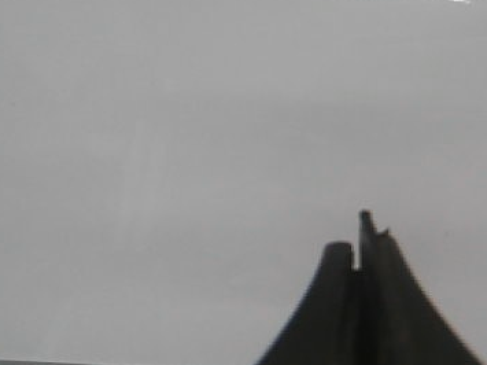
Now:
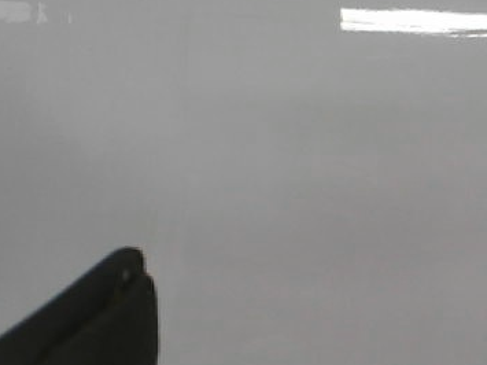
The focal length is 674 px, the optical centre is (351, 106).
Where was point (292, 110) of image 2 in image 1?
out of view
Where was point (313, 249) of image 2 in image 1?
[292, 60]
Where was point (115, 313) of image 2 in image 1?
on the gripper
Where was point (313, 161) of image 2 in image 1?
out of view
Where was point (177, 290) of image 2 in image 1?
[132, 114]
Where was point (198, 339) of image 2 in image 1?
[158, 172]
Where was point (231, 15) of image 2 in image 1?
out of view
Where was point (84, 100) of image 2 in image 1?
out of view
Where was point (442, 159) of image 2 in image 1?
out of view
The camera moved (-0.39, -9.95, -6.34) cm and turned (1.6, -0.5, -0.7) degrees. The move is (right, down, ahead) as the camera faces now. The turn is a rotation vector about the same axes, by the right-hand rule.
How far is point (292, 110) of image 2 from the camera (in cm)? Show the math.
Match in image 1: out of view, so can't triangulate
Depth ~ 39.9 cm
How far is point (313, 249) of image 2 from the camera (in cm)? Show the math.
Match in image 1: (292, 60)
Lens distortion: small
With the camera's turn undone = (292, 60) rotated by (-1.6, 0.5, 0.7) degrees = (298, 78)
Parallax in y = 78 - 249 = -171 px
Pixels from centre = 78 - 106 = -28 px
Depth = (focal length * move down - pixels from centre * move ahead) / parallax = (674 * (-9.95) - (-28) * (-6.34)) / (-171) = (-6706.3 - 177.52) / (-171) = -6883.82 / (-171) = 40.3 cm
